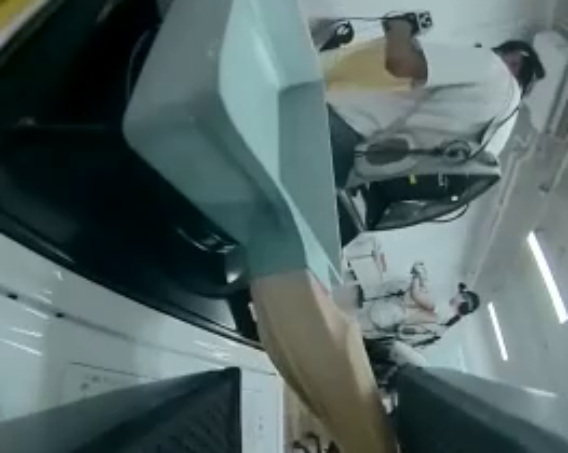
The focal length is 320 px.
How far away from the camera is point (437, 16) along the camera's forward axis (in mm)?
2412

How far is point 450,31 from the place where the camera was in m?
2.520

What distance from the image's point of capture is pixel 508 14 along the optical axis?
2.278 metres

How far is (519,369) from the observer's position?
14.941 ft

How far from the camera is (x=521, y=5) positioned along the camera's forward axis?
2185 mm

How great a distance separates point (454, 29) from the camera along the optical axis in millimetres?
2494

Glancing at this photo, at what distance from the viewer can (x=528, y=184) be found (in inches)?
138.54

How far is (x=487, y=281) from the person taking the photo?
18.555 feet
